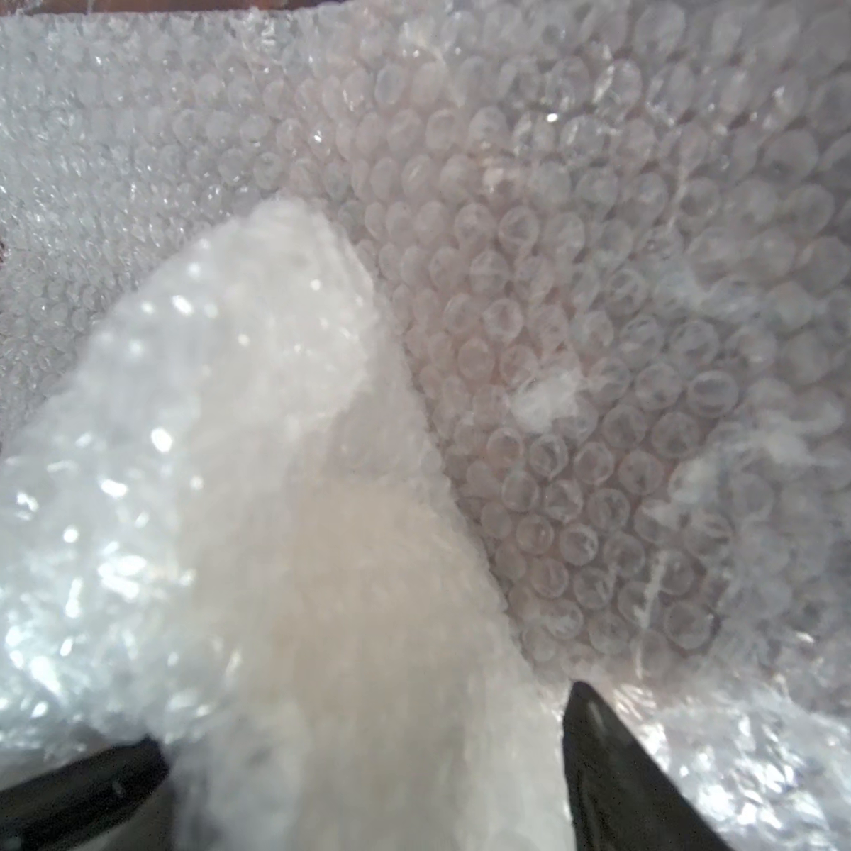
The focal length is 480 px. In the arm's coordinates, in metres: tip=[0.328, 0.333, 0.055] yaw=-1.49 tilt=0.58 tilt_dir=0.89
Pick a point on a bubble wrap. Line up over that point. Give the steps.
Bubble wrap: pixel (729, 237)
Spot straight below the gripper: (485, 609)
Error right in the picture ≈ 0.054 m
Error up in the picture ≈ 0.089 m
Picture right, in the arm's axes = (cos(yaw), sin(yaw)) = (cos(-1.49), sin(-1.49)) = (0.081, -0.997)
Picture up, in the arm's axes = (-sin(yaw), cos(yaw)) = (0.997, 0.081)
Move = error right × picture right + error up × picture up = 0.054 × (0.081, -0.997) + 0.089 × (0.997, 0.081) = (0.093, -0.047) m
New position = tip + move = (0.328, 0.333) + (0.093, -0.047) = (0.421, 0.286) m
Distance to move = √(0.093² + (-0.047)²) = 0.104 m
Lined up before the move (within 0.02 m)? 0.104 ≥ 0.02, so no
